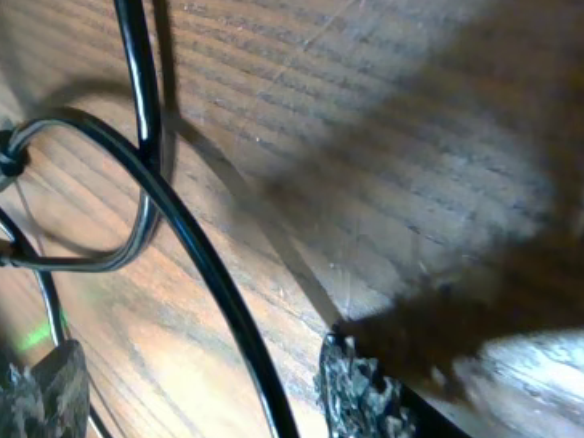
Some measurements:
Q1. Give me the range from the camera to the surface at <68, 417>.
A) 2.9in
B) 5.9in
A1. A

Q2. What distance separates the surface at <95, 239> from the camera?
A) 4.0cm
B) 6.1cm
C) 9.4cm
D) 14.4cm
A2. D

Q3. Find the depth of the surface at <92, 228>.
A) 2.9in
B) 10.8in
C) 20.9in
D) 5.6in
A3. D

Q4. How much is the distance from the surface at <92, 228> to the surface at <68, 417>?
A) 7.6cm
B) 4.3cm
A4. A

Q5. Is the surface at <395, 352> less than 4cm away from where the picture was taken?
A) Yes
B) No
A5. B

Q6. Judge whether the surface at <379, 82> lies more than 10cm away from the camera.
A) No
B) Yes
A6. A

